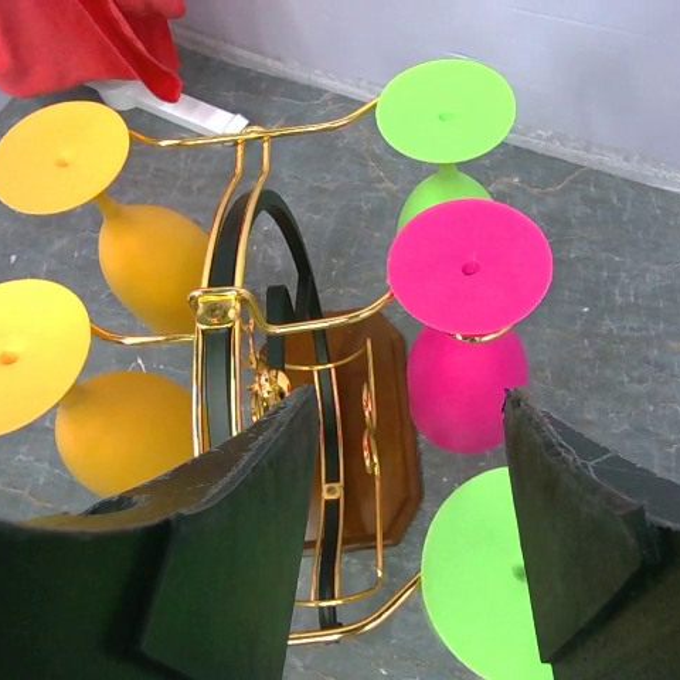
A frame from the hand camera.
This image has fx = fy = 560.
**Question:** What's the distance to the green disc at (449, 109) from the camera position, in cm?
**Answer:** 29.9cm

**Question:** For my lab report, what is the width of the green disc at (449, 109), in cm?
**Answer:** 7.3cm

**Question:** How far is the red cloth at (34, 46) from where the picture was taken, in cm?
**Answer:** 52.8cm

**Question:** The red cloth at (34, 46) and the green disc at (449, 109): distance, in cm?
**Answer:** 47.6cm

